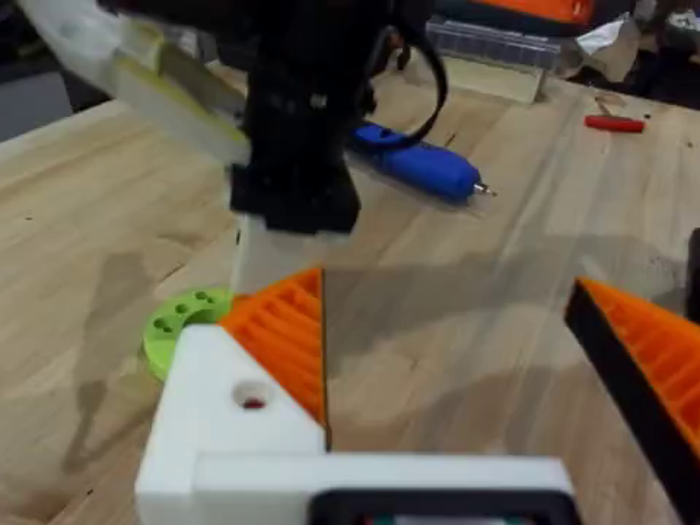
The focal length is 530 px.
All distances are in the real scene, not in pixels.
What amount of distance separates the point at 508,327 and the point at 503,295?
0.039 metres

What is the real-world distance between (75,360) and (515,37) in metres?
0.716

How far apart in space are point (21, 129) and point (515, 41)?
132.6 centimetres

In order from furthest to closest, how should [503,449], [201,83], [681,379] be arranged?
[503,449] > [201,83] > [681,379]

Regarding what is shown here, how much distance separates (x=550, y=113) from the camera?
792 mm

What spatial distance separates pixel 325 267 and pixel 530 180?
0.968ft

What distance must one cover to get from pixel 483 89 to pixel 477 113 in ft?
0.261

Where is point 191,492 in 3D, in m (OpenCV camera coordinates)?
(-0.030, 0.044, 0.100)

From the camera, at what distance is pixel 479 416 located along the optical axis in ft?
1.161

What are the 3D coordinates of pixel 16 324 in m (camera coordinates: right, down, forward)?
(-0.244, 0.045, 0.377)

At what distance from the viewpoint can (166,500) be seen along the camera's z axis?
11.1 centimetres

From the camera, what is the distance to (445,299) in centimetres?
44.4

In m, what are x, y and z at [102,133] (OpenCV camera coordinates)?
(-0.298, -0.155, 0.626)

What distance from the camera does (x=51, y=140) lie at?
600 mm

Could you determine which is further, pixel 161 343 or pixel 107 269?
pixel 107 269

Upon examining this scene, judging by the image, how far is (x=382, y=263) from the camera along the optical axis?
0.474 meters

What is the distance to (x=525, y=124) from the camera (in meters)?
0.751

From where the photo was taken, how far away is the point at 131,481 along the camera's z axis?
11.56 inches

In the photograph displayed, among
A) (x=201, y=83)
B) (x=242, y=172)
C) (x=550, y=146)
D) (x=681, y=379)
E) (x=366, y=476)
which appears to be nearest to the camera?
(x=366, y=476)

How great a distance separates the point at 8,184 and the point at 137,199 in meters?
0.135

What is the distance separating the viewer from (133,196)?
0.523m

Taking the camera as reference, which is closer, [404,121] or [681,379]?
[681,379]
